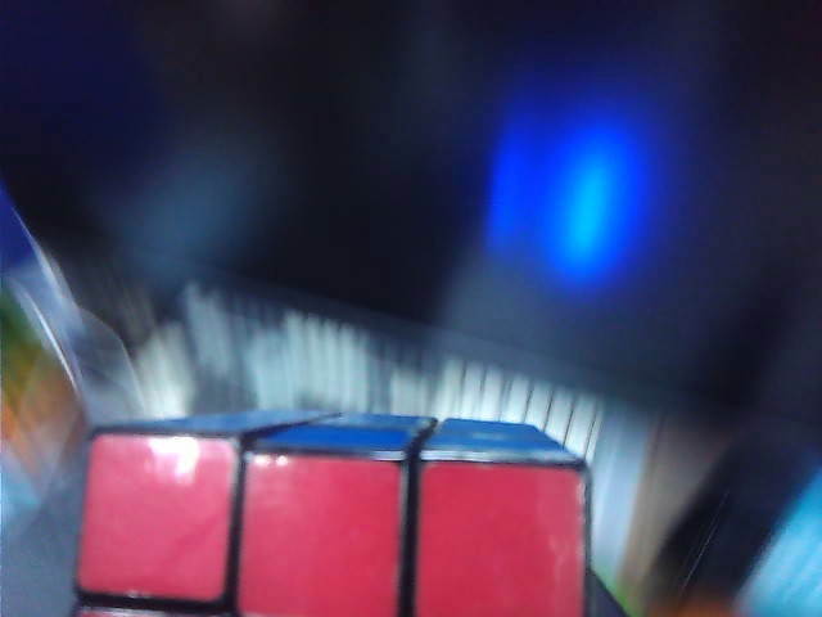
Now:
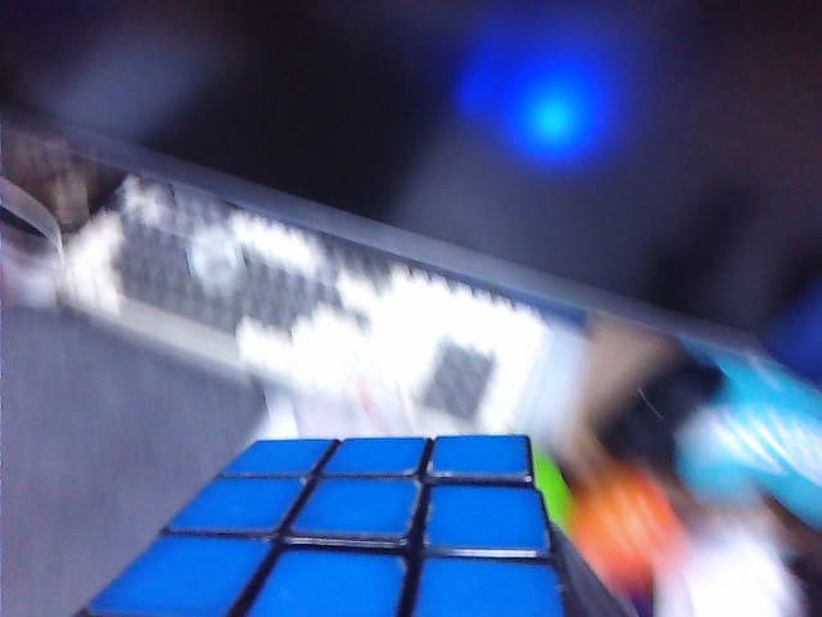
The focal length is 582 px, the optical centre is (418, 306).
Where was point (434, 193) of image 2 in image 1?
[475, 303]
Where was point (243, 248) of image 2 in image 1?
[297, 350]
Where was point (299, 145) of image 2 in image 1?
[346, 267]
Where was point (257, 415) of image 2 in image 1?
hidden
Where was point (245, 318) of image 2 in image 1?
hidden
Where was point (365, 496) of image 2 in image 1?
on the gripper
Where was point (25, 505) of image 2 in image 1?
out of view
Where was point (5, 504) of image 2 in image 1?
out of view
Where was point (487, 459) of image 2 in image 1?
on the gripper
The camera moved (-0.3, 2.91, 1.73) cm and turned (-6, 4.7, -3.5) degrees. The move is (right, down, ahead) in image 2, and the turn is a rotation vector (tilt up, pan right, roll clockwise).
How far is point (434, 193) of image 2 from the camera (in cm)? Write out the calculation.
In image 1: (475, 303)
Lens distortion: small
With the camera's turn undone = (475, 303) rotated by (6, -4.7, 3.5) degrees = (429, 244)
Shift in y = 244 − 193 = 51 px
Pixels from centre = 244 − 306 = -62 px
Depth = (focal length × move down − pixels from centre × move ahead) ÷ shift = (582 × 2.91 − (-62) × 1.73) ÷ 51 = (1693.62 − (-107.26)) ÷ 51 = 1800.88 ÷ 51 = 35.3 cm
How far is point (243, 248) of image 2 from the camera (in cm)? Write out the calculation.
In image 1: (297, 350)
Lens distortion: small
With the camera's turn undone = (297, 350) rotated by (6, -4.7, 3.5) degrees = (246, 280)
Shift in y = 280 − 248 = 32 px
Pixels from centre = 280 − 306 = -26 px
Depth = (focal length × move down − pixels from centre × move ahead) ÷ shift = (582 × 2.91 − (-26) × 1.73) ÷ 32 = (1693.62 − (-44.98)) ÷ 32 = 1738.6 ÷ 32 = 54.3 cm
